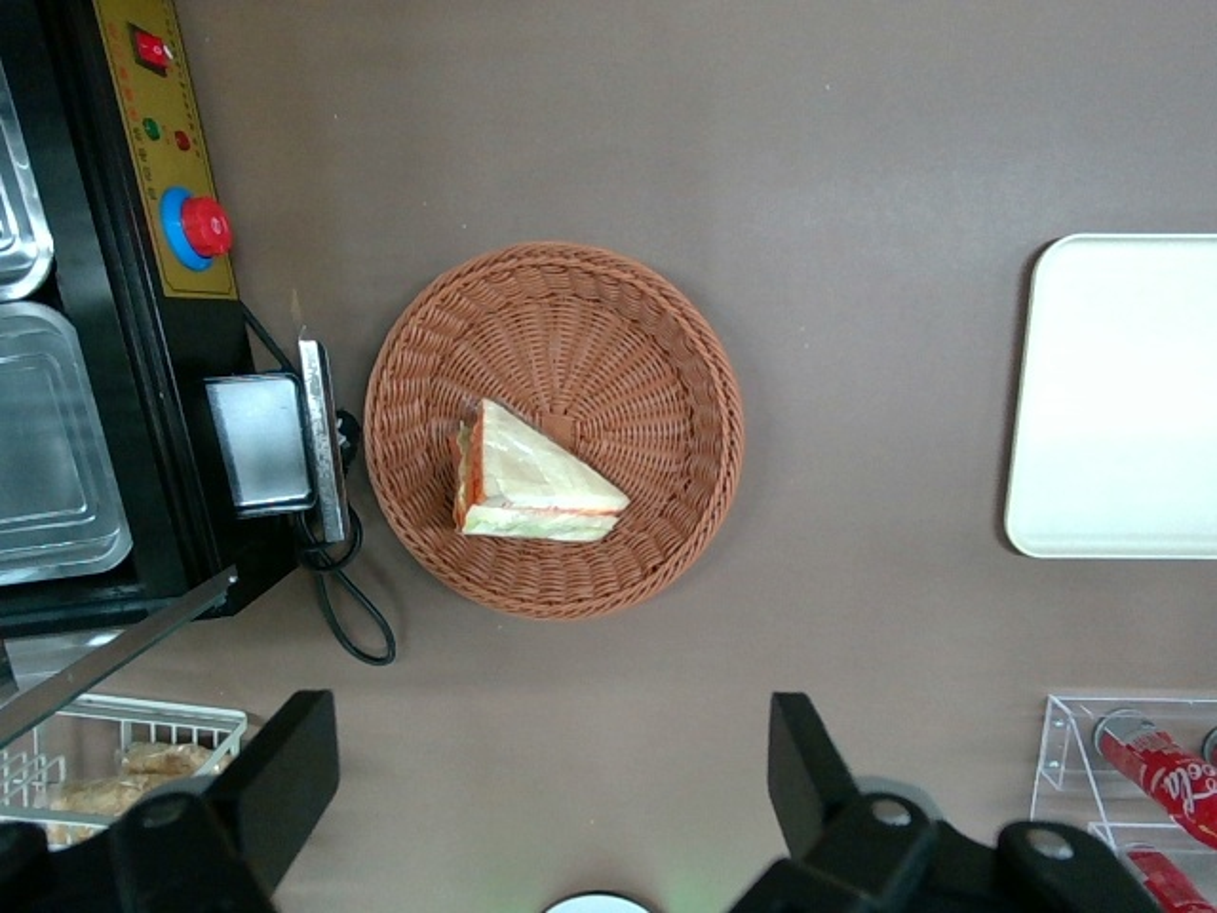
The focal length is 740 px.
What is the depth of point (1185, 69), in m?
0.554
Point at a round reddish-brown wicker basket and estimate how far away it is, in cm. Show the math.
Location: (611, 326)
Edge pixels: (366, 430), (744, 430)
Span in pixels = 744 - 366 = 378 px
Actual span: about 29.0 cm
Depth = focal length * actual span / span in pixels = 740 * 29.0 / 378 = 56.8 cm
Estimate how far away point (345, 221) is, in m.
0.590
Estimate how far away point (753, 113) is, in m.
0.567
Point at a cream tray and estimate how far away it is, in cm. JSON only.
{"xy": [1122, 398], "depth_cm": 60.2}
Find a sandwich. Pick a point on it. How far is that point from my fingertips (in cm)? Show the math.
Where the fingertips would meet: pixel (558, 702), depth: about 16.3 cm
Sandwich: pixel (533, 487), depth: about 52.8 cm
Forward = object depth - fingertip depth = 52.8 - 16.3 = 36.5 cm
Right of the fingertips: about -4.5 cm
Down from the fingertips: about -3.7 cm
Distance = sqrt(forward^2 + right^2 + down^2) = sqrt(36.5^2 + (-4.5)^2 + (-3.7)^2) = 37.0 cm
